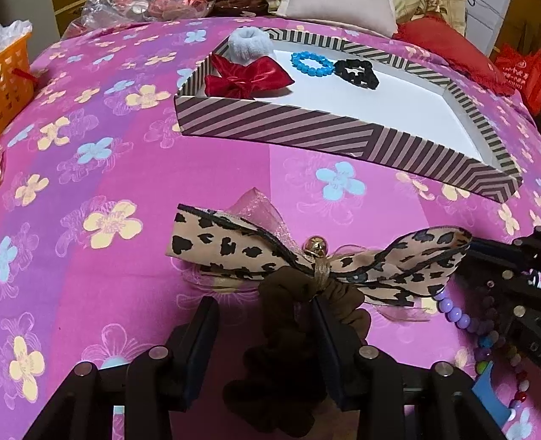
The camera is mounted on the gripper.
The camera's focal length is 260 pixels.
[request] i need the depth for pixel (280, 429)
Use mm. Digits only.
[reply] 91
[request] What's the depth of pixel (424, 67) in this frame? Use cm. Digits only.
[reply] 29.2
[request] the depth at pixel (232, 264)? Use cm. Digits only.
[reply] 11.8
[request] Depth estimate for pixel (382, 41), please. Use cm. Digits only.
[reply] 44.9
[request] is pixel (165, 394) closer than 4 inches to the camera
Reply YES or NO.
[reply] YES
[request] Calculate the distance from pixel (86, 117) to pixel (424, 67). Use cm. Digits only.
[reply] 44.8
